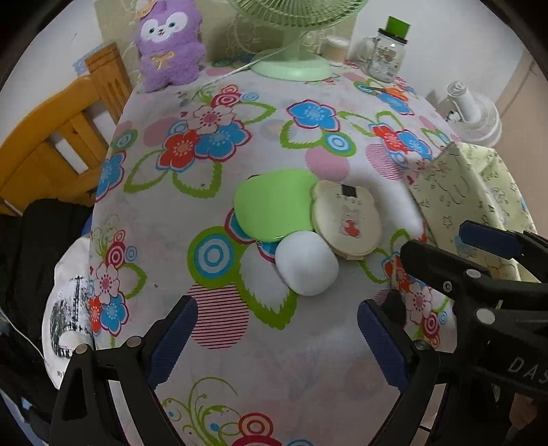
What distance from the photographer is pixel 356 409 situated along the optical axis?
13.6 cm

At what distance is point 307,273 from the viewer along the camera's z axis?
0.17m

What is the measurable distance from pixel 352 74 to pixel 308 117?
26.0cm

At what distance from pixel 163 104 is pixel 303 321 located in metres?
0.39

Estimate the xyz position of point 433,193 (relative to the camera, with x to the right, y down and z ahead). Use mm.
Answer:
(177, -52, 185)

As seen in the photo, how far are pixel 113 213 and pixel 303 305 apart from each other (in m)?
0.23

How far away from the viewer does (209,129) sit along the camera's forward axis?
24.4cm

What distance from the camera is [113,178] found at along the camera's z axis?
0.689 ft

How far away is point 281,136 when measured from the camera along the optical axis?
243 mm

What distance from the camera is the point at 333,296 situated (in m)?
0.18

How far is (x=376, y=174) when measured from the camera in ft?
0.76

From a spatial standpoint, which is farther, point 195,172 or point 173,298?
point 195,172

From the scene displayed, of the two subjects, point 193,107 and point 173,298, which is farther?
point 193,107

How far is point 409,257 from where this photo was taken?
3.72 inches

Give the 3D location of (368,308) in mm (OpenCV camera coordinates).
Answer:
(50, 37, 101)

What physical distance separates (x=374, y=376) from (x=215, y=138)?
31.7 cm

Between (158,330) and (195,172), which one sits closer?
(158,330)

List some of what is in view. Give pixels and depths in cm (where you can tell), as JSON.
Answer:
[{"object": "green round case", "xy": [274, 208], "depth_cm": 19.6}, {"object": "cream bear-shaped case", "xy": [348, 223], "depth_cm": 18.6}, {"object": "yellow patterned fabric box", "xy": [473, 192]}, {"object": "white rounded case", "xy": [307, 262], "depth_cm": 16.8}]
